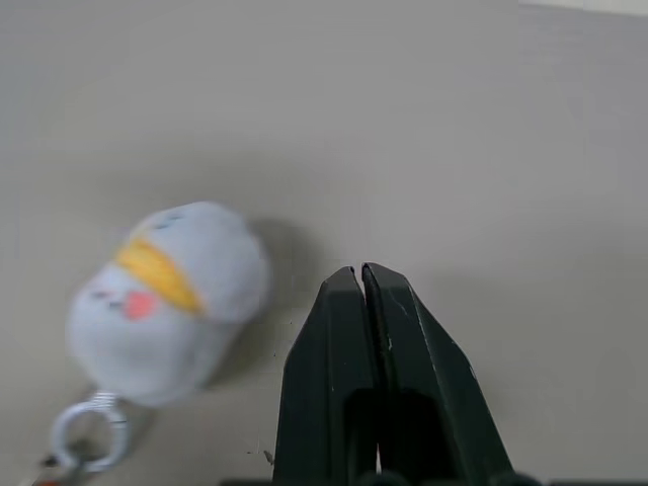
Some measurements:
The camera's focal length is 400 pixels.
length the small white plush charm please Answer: About 7.1 cm, I think.
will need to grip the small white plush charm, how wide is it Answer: 4.9 cm wide.
